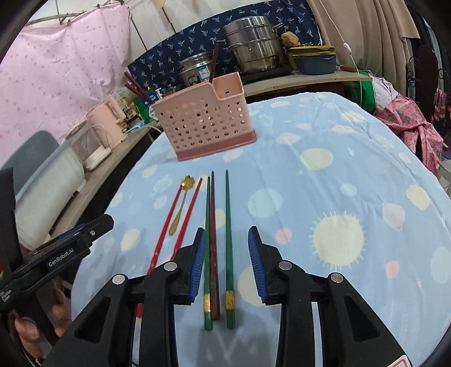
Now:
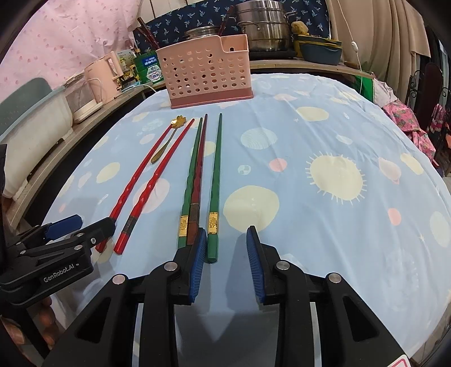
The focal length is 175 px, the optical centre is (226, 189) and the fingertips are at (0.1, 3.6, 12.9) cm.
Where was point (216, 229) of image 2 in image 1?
[232, 305]
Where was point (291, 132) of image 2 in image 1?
[295, 189]
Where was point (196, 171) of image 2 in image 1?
[211, 249]
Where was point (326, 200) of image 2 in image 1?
[326, 270]
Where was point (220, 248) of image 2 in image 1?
[236, 317]
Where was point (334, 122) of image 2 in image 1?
[338, 165]
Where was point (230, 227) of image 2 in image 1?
[244, 301]
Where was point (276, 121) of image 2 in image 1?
[281, 176]
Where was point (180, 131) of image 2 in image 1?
[190, 195]
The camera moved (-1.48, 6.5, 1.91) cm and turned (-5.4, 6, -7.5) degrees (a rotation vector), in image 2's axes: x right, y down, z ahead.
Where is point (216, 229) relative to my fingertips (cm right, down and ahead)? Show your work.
In image 1: (232, 305)
Lens distortion: too large to triangulate
Depth ≈ 13.2 cm
Right of the camera = (x - centre x) × depth / focal length = (216 - 226) × 13.2 / 175 = -0.8 cm
Down from the camera = (y - centre y) × depth / focal length = (229 - 189) × 13.2 / 175 = 3.0 cm
Offset = (right, down, depth) - fingertips = (-0.8, 3.0, 13.2) - (0.1, 3.6, 12.9) = (-0.9, -0.6, 0.3) cm
Between the fingers? yes
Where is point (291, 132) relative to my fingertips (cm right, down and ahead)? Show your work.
In image 1: (295, 189)
Lens distortion: too large to triangulate
Depth ≈ 20.8 cm
Right of the camera ≈ 8.3 cm
Down from the camera ≈ -7.5 cm
Offset = (right, down, depth) - fingertips = (8.3, -7.5, 20.8) - (0.1, 3.6, 12.9) = (8.2, -11.1, 7.9) cm
Between the fingers? no
